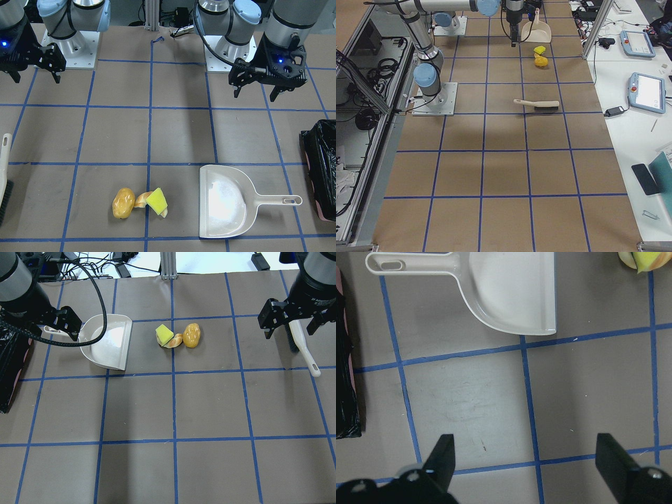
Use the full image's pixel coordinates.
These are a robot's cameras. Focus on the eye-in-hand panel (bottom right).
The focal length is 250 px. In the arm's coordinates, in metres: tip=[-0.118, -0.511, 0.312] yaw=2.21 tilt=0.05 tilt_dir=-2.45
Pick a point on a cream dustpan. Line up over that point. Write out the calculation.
Cream dustpan: at (509, 289)
Where the gripper would land: (518, 372)
Error right in the picture ~ -0.014 m
Error up in the picture ~ 0.152 m
Picture right, in the arm's axes = (cos(yaw), sin(yaw)) = (cos(2.21), sin(2.21)) = (-0.597, 0.803)
Picture up, in the arm's axes = (-sin(yaw), cos(yaw)) = (-0.803, -0.597)
Move = error right * picture right + error up * picture up = -0.014 * (-0.597, 0.803) + 0.152 * (-0.803, -0.597) = (-0.114, -0.102) m
New position = tip + move = (-0.118, -0.511) + (-0.114, -0.102) = (-0.232, -0.613) m
Distance to move = sqrt((-0.114)**2 + (-0.102)**2) = 0.153 m
Already lined up (within 0.02 m)? 0.153 >= 0.02, so no
